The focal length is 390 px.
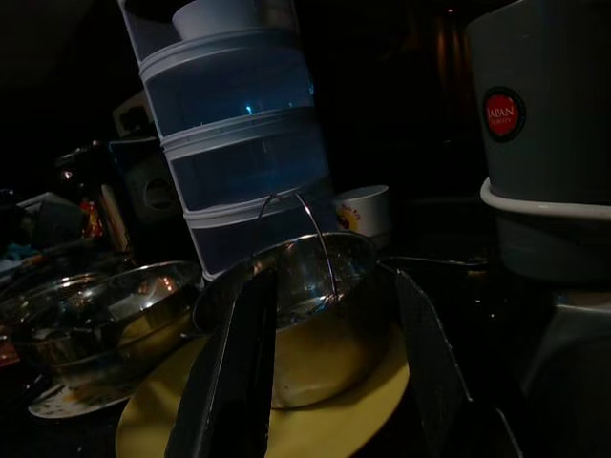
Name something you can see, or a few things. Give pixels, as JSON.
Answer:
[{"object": "thin wire handle", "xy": [324, 247]}]

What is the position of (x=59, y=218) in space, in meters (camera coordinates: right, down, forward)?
(-0.671, -0.008, 1.058)

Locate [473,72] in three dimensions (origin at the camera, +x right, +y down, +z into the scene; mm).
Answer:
(155, -138, 353)

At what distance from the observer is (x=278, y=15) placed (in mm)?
512

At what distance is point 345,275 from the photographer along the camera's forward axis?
33.9 centimetres

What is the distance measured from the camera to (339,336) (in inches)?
9.83

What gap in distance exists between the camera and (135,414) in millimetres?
286

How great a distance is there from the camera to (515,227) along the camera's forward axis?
0.36 m

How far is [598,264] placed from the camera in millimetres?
327

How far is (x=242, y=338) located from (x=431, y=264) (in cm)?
41.1

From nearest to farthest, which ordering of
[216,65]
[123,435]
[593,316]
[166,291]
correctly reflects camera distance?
[123,435], [593,316], [166,291], [216,65]

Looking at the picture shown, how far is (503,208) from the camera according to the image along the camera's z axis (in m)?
0.35

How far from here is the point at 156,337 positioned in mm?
341

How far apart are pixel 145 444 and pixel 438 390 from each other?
25.1 centimetres

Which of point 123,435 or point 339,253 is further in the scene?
point 339,253

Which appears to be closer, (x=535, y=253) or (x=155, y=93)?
(x=535, y=253)

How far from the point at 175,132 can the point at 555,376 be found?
51.6 cm

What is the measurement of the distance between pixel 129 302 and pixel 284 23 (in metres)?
0.40
